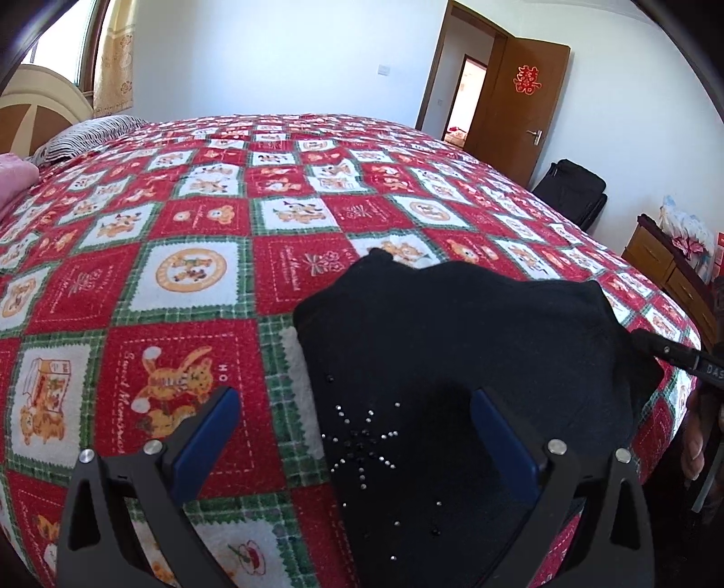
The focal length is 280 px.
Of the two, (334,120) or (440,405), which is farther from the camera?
(334,120)

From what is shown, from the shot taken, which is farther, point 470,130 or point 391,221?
point 470,130

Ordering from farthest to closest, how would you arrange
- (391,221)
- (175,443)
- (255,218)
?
(391,221)
(255,218)
(175,443)

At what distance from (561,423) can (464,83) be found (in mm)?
5049

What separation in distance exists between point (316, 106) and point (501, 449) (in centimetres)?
243.8

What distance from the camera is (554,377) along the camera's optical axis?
10.9 cm

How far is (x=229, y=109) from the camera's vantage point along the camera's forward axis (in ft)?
5.174

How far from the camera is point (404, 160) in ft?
1.656

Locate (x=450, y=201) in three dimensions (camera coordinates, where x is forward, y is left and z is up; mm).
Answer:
(384, -149, 164)

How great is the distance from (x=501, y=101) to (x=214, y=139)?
285.9cm

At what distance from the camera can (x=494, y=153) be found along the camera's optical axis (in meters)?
2.207

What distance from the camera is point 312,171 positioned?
386 mm

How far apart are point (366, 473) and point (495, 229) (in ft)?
1.181

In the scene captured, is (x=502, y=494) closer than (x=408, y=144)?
Yes

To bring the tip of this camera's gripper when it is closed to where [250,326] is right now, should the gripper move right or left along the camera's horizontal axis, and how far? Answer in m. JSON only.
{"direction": "left", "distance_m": 0.057}

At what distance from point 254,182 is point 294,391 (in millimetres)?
299

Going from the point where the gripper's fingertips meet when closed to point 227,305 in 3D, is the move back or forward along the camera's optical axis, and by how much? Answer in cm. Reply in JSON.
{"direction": "forward", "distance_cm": 2.5}

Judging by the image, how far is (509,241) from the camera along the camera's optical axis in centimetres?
31.9

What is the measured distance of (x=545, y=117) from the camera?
153.3cm

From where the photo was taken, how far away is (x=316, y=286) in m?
0.186

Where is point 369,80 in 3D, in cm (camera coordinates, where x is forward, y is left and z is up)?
(172.3, -13.4, 190.3)

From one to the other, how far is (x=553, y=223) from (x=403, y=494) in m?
0.650

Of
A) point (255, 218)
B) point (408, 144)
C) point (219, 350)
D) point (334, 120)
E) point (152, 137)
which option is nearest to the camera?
point (219, 350)

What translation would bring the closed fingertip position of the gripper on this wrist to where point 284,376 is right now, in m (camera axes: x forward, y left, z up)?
(0.001, 0.034, 0.001)

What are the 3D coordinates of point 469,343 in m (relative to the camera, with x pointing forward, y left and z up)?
(0.117, -0.053, -0.016)

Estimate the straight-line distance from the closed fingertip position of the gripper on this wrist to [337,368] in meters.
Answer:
0.023

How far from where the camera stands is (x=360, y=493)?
8.6 centimetres
